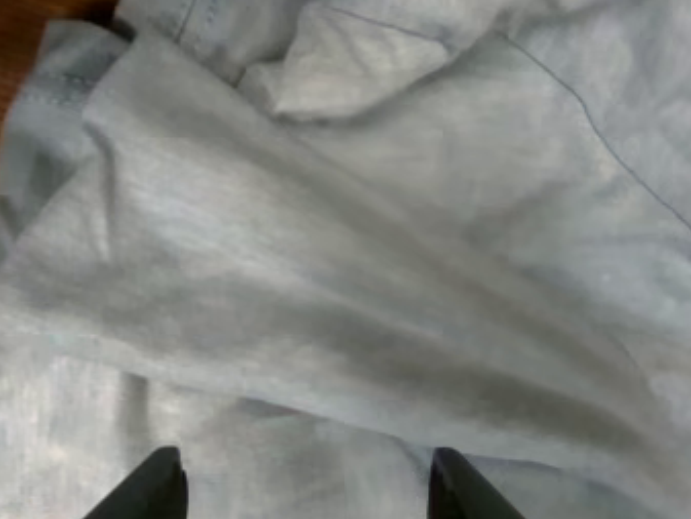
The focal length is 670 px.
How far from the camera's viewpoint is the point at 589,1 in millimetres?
182

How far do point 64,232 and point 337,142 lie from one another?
7.0 centimetres

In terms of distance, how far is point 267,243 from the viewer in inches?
6.11

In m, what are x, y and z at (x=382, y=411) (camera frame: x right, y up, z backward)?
(0.009, -0.038, -0.166)

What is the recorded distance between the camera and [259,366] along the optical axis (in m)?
0.156

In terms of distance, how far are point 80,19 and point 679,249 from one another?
0.179 meters

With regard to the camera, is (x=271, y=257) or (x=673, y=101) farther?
(x=673, y=101)

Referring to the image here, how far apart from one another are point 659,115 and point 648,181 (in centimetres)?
1.9

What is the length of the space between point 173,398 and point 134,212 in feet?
0.162

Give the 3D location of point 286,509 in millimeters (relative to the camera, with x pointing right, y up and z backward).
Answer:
(-16, -67, -179)

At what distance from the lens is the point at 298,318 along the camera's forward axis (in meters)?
0.160

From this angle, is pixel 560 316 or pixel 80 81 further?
pixel 560 316

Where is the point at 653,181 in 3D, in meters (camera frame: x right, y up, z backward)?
(0.090, 0.023, -0.199)

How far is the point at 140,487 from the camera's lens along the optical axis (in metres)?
0.079

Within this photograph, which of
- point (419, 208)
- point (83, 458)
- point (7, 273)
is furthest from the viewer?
point (419, 208)

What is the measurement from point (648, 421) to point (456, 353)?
0.073 m

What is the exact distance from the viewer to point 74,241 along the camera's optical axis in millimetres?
144

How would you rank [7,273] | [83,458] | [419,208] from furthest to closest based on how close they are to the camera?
[419,208] → [83,458] → [7,273]

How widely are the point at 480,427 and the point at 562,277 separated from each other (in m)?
0.052

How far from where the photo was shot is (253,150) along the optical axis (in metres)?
0.156

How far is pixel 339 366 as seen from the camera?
162mm

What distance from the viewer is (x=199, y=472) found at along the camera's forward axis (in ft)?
0.563
